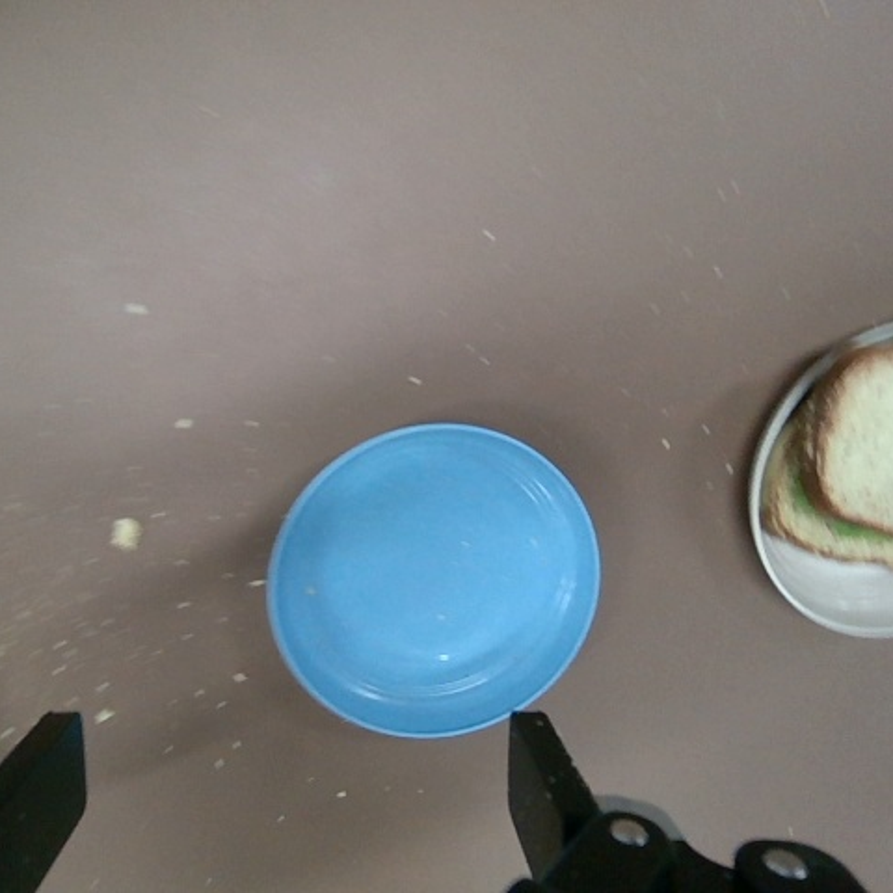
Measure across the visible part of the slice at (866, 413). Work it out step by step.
True size ≈ 9.9 cm
Edge pixels: (866, 348), (866, 525)
Size in the image = 525 − 348 = 177 px
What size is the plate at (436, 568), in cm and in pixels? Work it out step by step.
True size ≈ 19.9 cm
Edge pixels: (268, 580), (598, 580)
Size in the image = 598 − 268 = 330 px
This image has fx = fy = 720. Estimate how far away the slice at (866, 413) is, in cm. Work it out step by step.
Distance from the camera = focal length × true size ÷ size in the image = 720 × 9.9 ÷ 177 = 40.3 cm
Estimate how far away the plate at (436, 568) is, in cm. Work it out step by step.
Distance from the camera = focal length × true size ÷ size in the image = 720 × 19.9 ÷ 330 = 43.4 cm
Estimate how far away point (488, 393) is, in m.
0.43
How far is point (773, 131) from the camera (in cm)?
41.2
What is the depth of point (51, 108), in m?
0.38
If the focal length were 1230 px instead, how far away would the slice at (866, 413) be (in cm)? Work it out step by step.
Distance from the camera = focal length × true size ÷ size in the image = 1230 × 9.9 ÷ 177 = 68.8 cm
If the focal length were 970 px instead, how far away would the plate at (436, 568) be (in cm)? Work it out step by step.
Distance from the camera = focal length × true size ÷ size in the image = 970 × 19.9 ÷ 330 = 58.5 cm
